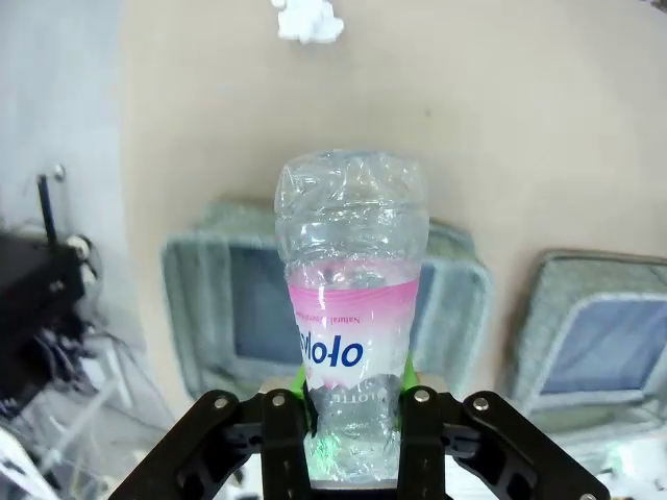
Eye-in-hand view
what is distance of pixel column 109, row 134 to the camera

I'd estimate 128.6 centimetres.

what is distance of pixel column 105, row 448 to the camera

I'd estimate 186.4 centimetres.

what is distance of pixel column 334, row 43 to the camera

I'd estimate 29.5 centimetres.

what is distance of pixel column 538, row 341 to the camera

I'd estimate 30.8 centimetres.

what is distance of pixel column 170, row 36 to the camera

I'd estimate 30.7 centimetres.

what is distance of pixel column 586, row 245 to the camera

I'd estimate 33.1 centimetres.

